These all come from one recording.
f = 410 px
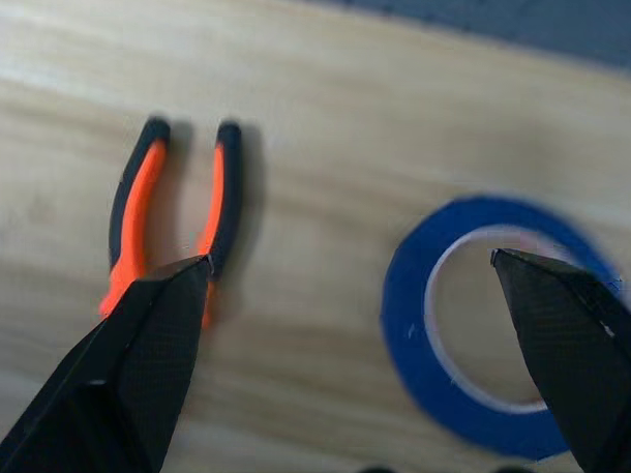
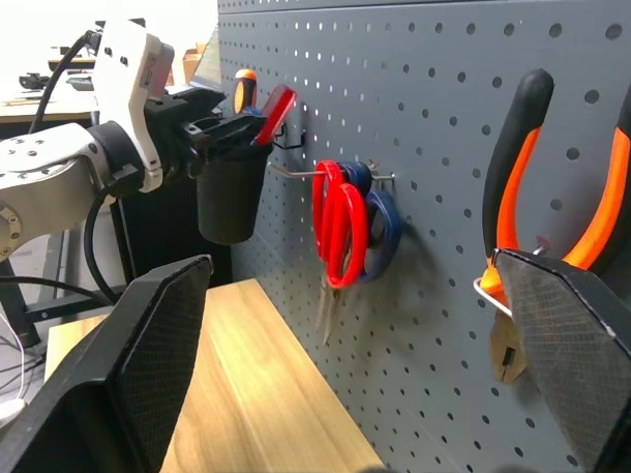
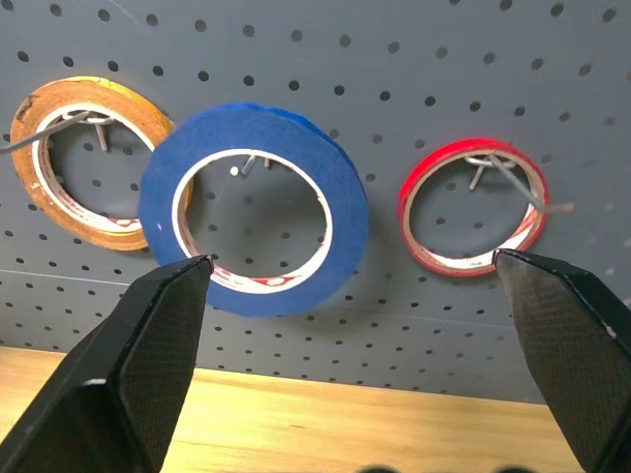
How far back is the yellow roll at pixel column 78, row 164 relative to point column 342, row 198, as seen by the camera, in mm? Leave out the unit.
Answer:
53
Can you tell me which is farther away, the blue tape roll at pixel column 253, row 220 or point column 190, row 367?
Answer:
blue tape roll at pixel column 253, row 220
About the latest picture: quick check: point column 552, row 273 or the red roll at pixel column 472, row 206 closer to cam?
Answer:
point column 552, row 273
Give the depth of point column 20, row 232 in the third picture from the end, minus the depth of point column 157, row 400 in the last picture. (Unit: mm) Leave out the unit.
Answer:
108
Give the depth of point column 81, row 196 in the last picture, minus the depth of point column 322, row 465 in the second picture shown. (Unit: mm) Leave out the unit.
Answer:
-132
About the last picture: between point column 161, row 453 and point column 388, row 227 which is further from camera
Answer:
point column 388, row 227
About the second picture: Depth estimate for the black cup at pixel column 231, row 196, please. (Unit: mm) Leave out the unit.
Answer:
399
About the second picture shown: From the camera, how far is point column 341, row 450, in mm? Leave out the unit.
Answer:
389
